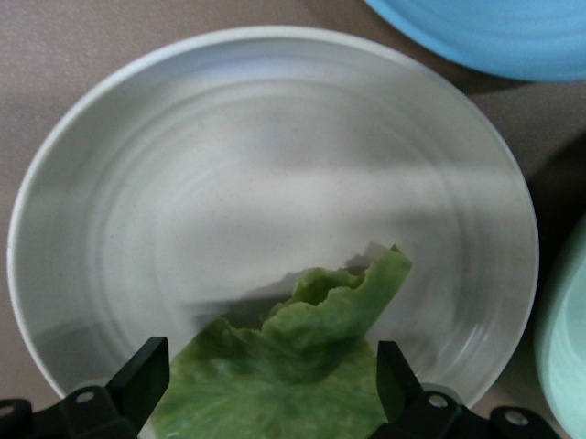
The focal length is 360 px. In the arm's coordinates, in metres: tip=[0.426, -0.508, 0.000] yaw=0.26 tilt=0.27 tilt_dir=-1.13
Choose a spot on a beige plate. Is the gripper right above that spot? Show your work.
Beige plate: at (229, 164)
Going straight down, the gripper lands at: (273, 357)
Gap right in the image ≈ -0.012 m
Gap up in the image ≈ 0.090 m
Image right, in the arm's axes = (cos(yaw), sin(yaw)) = (cos(0.26), sin(0.26)) = (0.966, 0.257)
Image up, in the arm's axes = (-sin(yaw), cos(yaw)) = (-0.257, 0.966)
Move = gap right * image right + gap up * image up = -0.012 * (0.966, 0.257) + 0.090 * (-0.257, 0.966) = (-0.035, 0.084) m
New position = tip + move = (0.426, -0.508) + (-0.035, 0.084) = (0.391, -0.424) m
Length of the move = sqrt((-0.035)^2 + 0.084^2) = 0.091 m
Lined up (within 0.02 m)? 0.091 >= 0.02, so no
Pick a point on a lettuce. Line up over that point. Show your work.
Lettuce: at (294, 365)
Going straight down, the gripper lands at: (273, 357)
Gap right in the image ≈ 0.010 m
Gap up in the image ≈ 0.006 m, ignoring height (the point only appears below the landing spot because of the viewpoint)
Image right, in the arm's axes = (cos(yaw), sin(yaw)) = (cos(0.26), sin(0.26)) = (0.966, 0.257)
Image up, in the arm's axes = (-sin(yaw), cos(yaw)) = (-0.257, 0.966)
Move = gap right * image right + gap up * image up = 0.010 * (0.966, 0.257) + 0.006 * (-0.257, 0.966) = (0.008, 0.008) m
New position = tip + move = (0.426, -0.508) + (0.008, 0.008) = (0.434, -0.500) m
Length of the move = sqrt(0.008^2 + 0.008^2) = 0.011 m
Lined up to begin with (within 0.02 m)? 0.011 < 0.02, so yes
